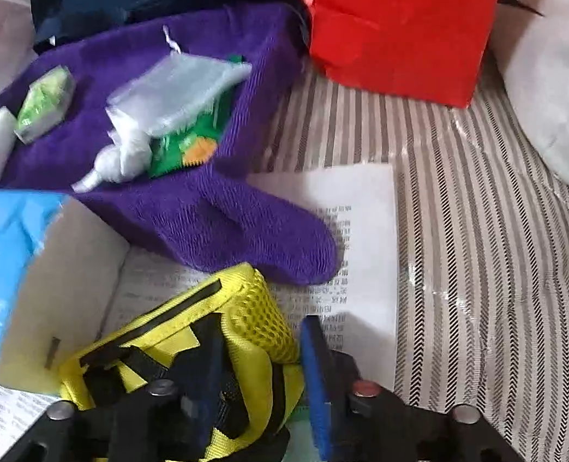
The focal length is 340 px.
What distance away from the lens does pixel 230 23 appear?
0.240 m

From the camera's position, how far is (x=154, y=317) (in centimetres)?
11.7

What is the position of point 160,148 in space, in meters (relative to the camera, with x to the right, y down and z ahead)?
(-0.075, -0.051, 0.191)

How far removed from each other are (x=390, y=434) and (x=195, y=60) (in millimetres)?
267

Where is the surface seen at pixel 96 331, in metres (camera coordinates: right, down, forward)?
(-0.092, 0.049, 0.141)

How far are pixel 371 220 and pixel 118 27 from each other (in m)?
0.314

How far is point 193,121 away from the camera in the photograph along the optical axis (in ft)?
0.631

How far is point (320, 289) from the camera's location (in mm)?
142

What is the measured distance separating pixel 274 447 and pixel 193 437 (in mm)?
51

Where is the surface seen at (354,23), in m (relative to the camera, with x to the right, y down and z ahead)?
(0.042, -0.120, 0.165)

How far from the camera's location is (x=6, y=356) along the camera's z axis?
0.089 metres

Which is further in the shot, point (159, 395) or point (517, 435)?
point (517, 435)

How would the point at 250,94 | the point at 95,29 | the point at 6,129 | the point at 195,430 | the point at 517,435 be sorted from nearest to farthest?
the point at 195,430
the point at 517,435
the point at 250,94
the point at 6,129
the point at 95,29

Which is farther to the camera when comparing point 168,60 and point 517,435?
point 168,60

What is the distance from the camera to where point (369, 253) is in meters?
0.144

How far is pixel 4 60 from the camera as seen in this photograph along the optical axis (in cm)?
30.1

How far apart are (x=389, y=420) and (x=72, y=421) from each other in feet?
0.241

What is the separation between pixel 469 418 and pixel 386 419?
22 millimetres

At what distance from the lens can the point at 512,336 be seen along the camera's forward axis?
120mm

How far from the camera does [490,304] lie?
5.11 inches

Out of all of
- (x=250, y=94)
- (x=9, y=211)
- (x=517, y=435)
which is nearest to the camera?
(x=517, y=435)

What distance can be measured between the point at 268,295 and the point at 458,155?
14.0 centimetres

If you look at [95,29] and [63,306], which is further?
[95,29]
